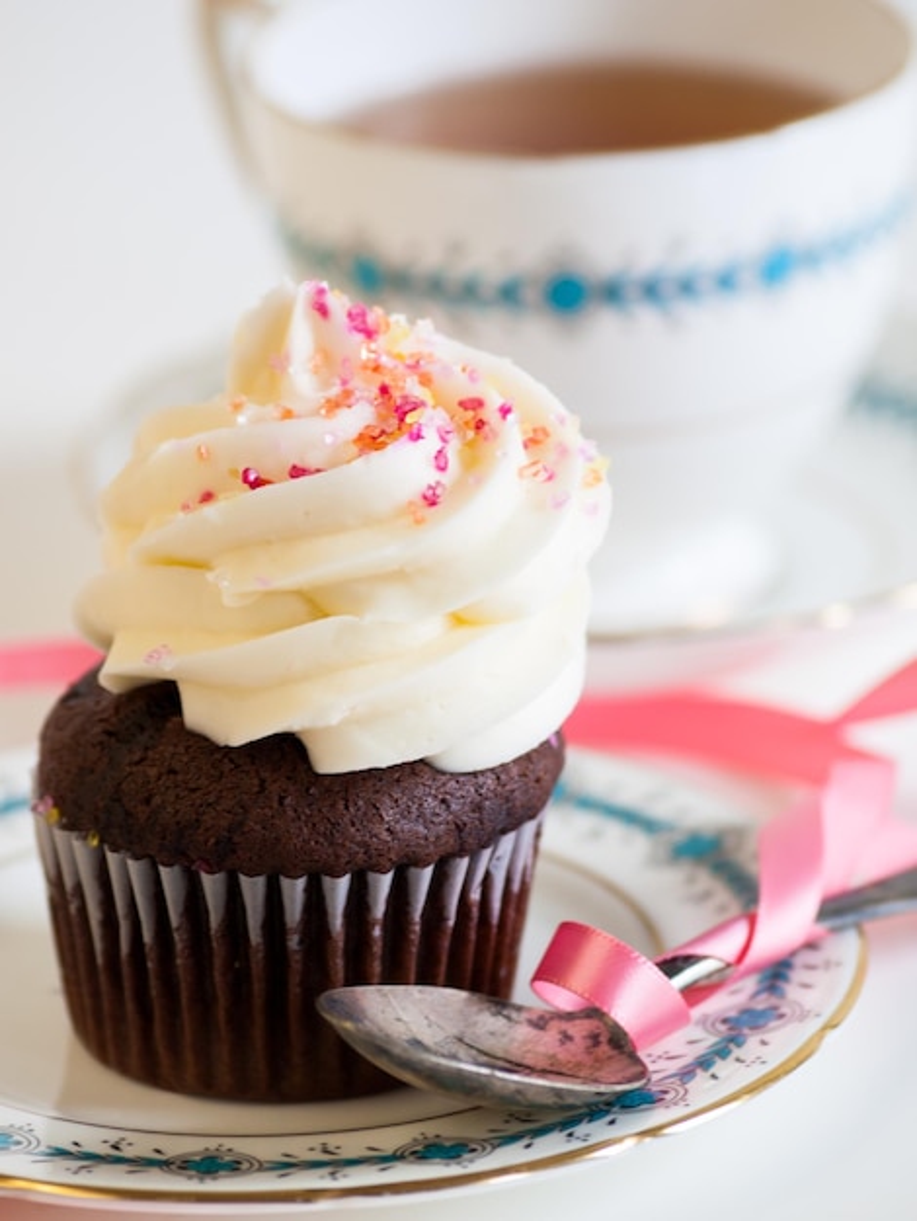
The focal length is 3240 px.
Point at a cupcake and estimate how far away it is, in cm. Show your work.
Location: (317, 699)
Endpoints: (194, 1091), (428, 324)
Apparent size = √((428 − 194)² + (1091 − 324)²) = 802 px
Real size ≈ 9.3 cm
Depth = focal length × real size / apparent size = 3240 × 9.3 / 802 = 37.6 cm
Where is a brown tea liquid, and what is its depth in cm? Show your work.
Location: (590, 108)
Endpoints: (340, 119), (832, 96)
Apparent size = √((832 − 340)² + (119 − 96)²) = 493 px
Real size ≈ 8.4 cm
Depth = focal length × real size / apparent size = 3240 × 8.4 / 493 = 55.2 cm
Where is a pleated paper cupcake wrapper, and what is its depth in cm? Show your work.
Location: (264, 958)
Endpoints: (65, 982), (521, 931)
Apparent size = √((521 − 65)² + (982 − 931)²) = 459 px
Real size ≈ 5.4 cm
Depth = focal length × real size / apparent size = 3240 × 5.4 / 459 = 38.1 cm
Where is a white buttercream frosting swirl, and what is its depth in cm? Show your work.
Location: (356, 547)
Endpoints: (106, 527), (586, 562)
Apparent size = √((586 − 106)² + (562 − 527)²) = 481 px
Real size ≈ 5.6 cm
Depth = focal length × real size / apparent size = 3240 × 5.6 / 481 = 37.7 cm
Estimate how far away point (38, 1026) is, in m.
0.40
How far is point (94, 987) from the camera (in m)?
0.39
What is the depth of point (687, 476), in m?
0.52
